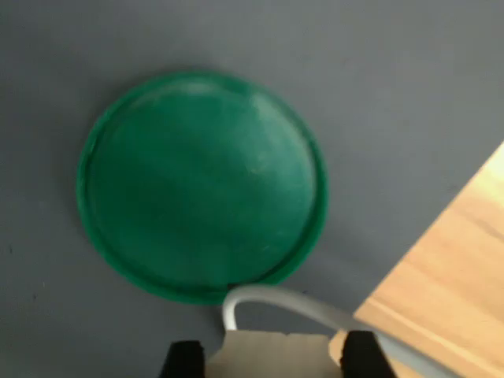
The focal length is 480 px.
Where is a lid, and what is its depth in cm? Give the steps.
Pixel: (201, 184)
Edge pixels: (85, 228), (316, 143)
Apparent size = √((316 - 85)² + (228 - 143)²) = 246 px
True size ≈ 8.8 cm
Distance from the camera = focal length × true size / apparent size = 480 × 8.8 / 246 = 17.2 cm
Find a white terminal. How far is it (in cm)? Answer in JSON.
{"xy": [268, 350], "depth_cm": 10.2}
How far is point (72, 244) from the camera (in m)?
0.180
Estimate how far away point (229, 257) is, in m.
0.183
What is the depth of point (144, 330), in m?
0.194
